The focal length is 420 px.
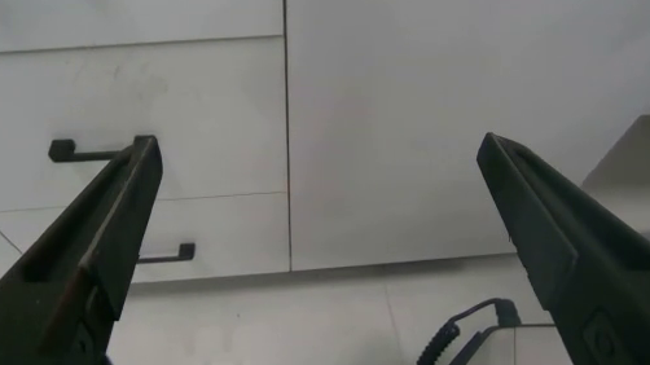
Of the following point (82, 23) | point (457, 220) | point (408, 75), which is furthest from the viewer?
point (457, 220)

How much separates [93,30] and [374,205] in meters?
0.386

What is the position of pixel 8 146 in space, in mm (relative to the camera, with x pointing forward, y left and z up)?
(399, 322, 36)

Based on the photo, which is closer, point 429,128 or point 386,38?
point 386,38

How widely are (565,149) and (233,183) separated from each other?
400 millimetres

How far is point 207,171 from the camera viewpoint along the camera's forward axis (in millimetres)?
471

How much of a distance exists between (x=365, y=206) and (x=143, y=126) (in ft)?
0.985

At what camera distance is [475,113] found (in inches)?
17.89

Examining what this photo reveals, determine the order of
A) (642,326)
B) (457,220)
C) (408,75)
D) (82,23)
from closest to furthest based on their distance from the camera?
(642,326) < (82,23) < (408,75) < (457,220)

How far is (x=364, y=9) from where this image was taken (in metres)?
0.338

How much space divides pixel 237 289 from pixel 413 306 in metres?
0.323

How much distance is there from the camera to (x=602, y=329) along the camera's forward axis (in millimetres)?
84

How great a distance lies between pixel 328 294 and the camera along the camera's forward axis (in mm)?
783

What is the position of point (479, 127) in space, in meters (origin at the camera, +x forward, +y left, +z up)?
(0.474, -0.168, 0.060)

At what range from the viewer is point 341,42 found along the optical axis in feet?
1.179

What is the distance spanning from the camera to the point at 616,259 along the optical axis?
0.290ft

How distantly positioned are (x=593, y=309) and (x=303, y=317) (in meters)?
0.708

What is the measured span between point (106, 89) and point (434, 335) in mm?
651

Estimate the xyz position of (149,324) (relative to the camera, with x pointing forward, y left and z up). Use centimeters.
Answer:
(72.7, 31.1, -25.2)

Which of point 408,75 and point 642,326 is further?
point 408,75

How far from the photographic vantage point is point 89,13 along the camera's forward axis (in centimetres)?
30.5

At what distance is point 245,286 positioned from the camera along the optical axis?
780 millimetres
